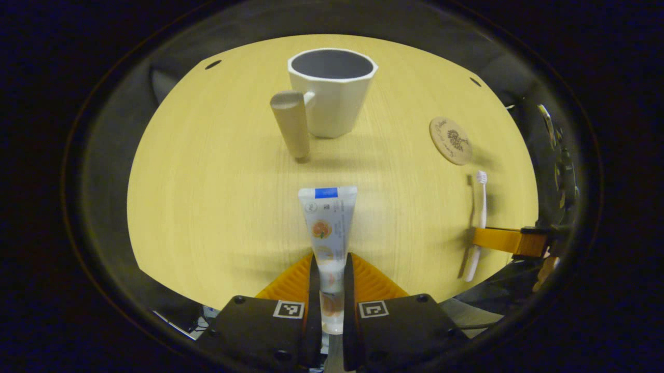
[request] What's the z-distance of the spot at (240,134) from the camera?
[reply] ~197 millimetres.
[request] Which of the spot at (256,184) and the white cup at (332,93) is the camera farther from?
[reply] The spot at (256,184).
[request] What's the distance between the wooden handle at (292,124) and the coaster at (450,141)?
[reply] ~245 millimetres.
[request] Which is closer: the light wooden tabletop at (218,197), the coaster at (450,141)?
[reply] The light wooden tabletop.
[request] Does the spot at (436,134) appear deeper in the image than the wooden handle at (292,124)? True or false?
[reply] True.
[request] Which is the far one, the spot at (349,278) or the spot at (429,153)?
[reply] The spot at (429,153).
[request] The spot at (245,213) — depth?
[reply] ~178 millimetres.
